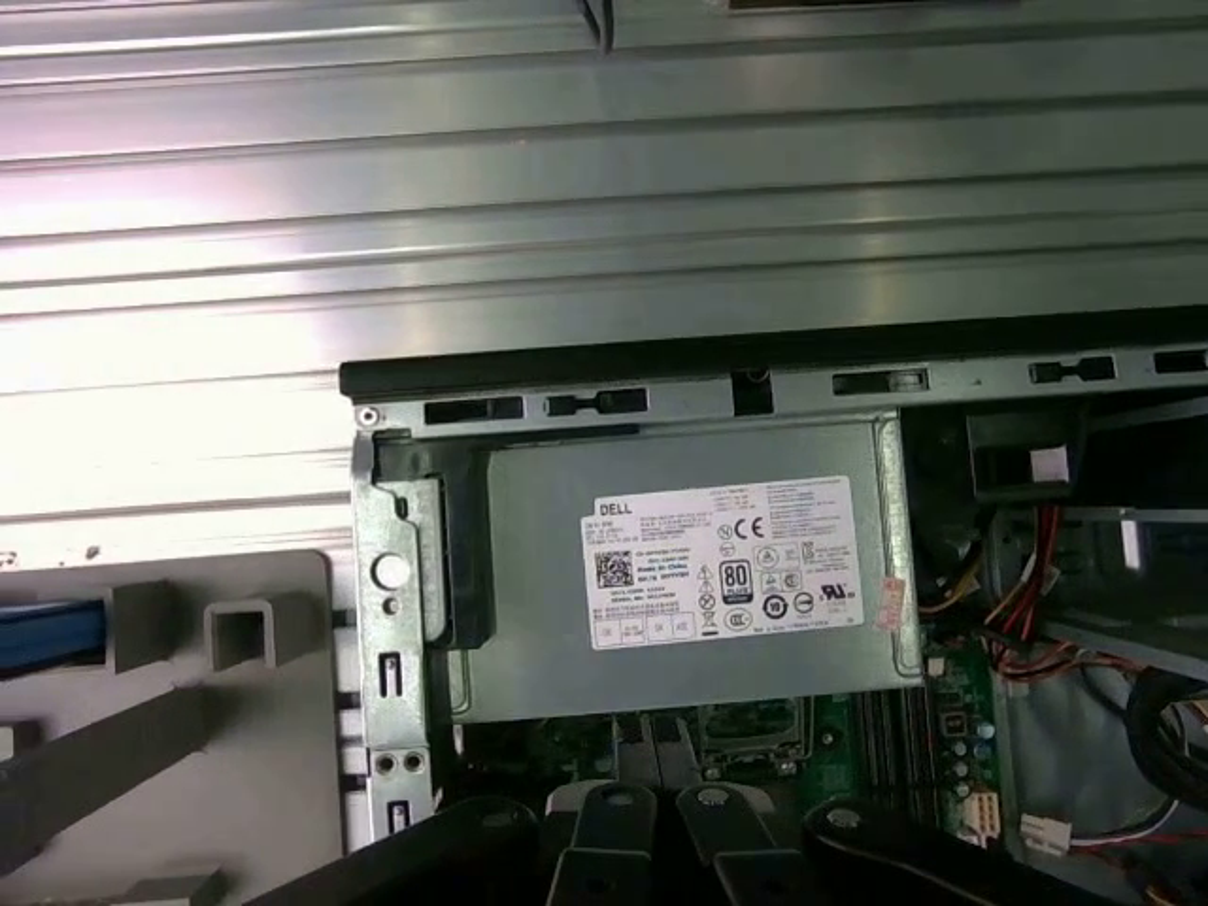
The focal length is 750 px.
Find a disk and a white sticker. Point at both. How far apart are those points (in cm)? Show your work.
Disk: at (42, 640), depth ≈ 28.7 cm
White sticker: at (727, 563), depth ≈ 21.1 cm
Offset in the image plane ≈ 25.6 cm
Depth offset = 28.7 - 21.1 = 7.6 cm
Straight-line distance = √(offset in the image plane² + depth offset²) = √(25.6² + 7.6²) = 26.7 cm
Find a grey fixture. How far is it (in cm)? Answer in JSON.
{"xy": [285, 757], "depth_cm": 35.5}
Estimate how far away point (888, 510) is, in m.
0.21
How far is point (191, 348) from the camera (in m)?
0.37
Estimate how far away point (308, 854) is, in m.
0.35
